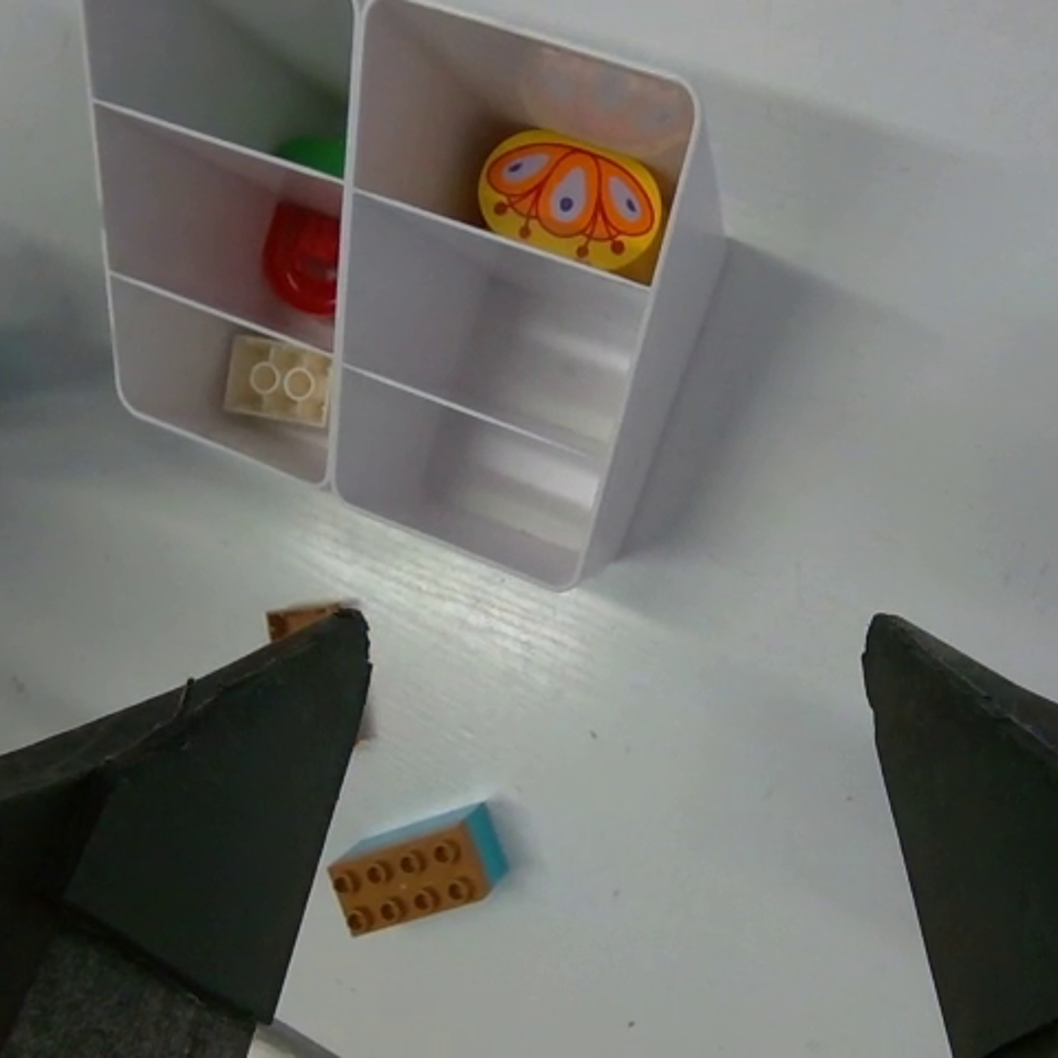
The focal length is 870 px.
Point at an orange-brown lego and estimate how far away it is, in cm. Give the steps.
Location: (428, 876)
Opposite edges: (399, 844), (422, 918)
Apparent size = √((422 − 399)² + (918 − 844)²) = 77 px
Real size ≈ 3.1 cm
Depth = focal length × real size ÷ apparent size = 870 × 3.1 ÷ 77 = 35.0 cm
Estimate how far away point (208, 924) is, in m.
0.10
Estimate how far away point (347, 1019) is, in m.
0.39
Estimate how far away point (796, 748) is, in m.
0.35
